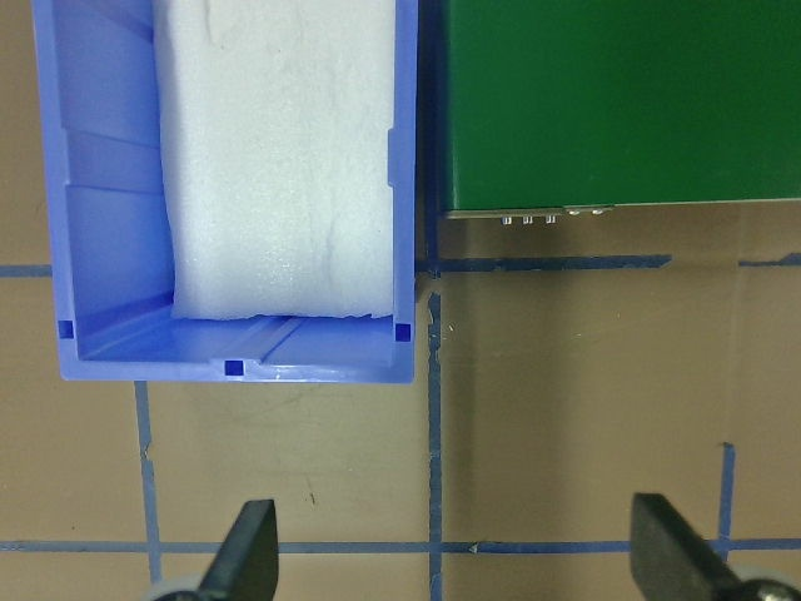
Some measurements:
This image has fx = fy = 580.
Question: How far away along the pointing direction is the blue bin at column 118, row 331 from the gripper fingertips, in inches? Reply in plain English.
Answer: Along the gripper's pointing direction, the blue bin at column 118, row 331 lies ahead of the fingertips by 8.3in.

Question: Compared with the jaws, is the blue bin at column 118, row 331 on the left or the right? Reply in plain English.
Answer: For alignment with the blue bin at column 118, row 331, the direction of travel is left.

